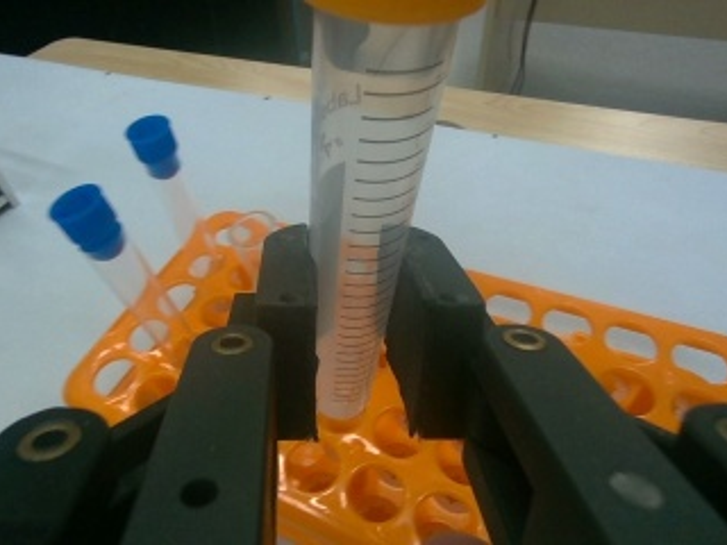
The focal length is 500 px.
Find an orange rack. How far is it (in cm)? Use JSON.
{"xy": [375, 489], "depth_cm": 15.9}
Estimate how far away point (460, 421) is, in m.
0.084
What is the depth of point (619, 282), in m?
0.264
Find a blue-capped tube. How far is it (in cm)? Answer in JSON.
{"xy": [80, 210], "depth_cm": 14.0}
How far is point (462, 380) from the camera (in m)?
0.081
